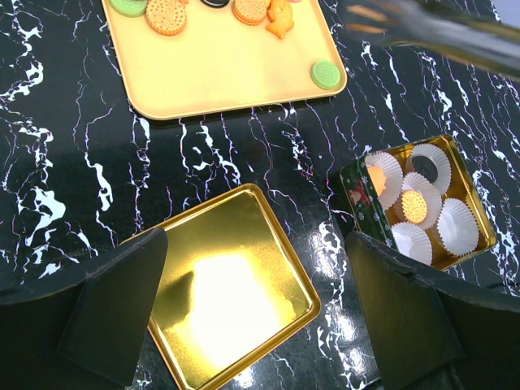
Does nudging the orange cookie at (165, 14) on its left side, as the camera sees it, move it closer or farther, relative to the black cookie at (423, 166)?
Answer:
closer
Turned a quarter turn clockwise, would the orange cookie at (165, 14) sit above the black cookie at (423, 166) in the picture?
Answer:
yes
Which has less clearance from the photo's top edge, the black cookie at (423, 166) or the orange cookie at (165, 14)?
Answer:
the orange cookie
